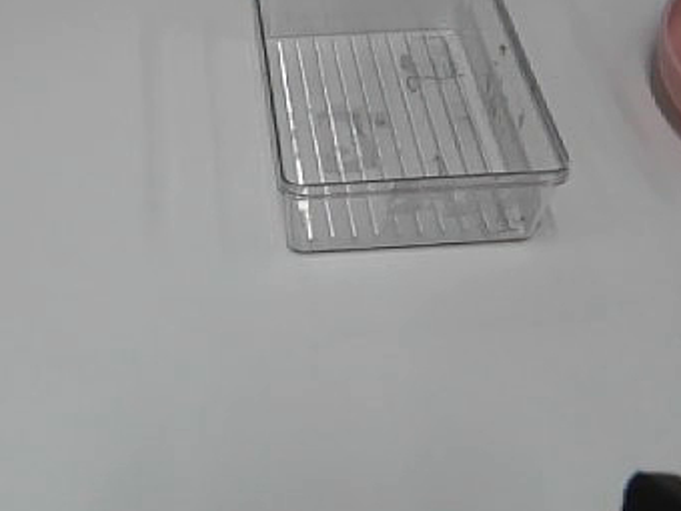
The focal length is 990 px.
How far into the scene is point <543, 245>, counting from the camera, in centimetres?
It's roughly 49.9 centimetres from the lens.
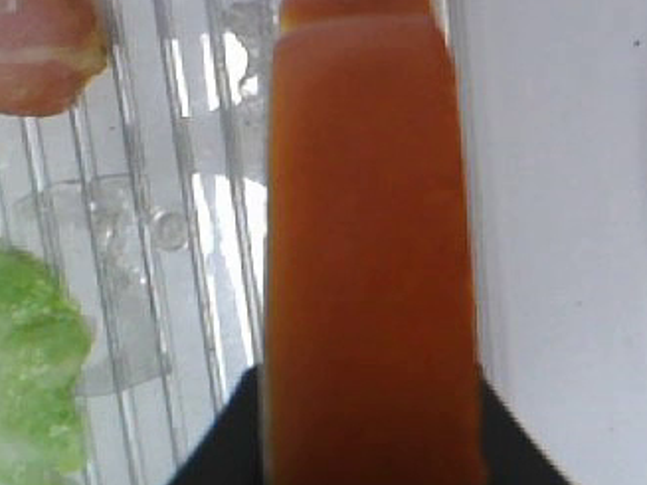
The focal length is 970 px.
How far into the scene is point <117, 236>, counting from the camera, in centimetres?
It's roughly 22.6 centimetres from the lens.
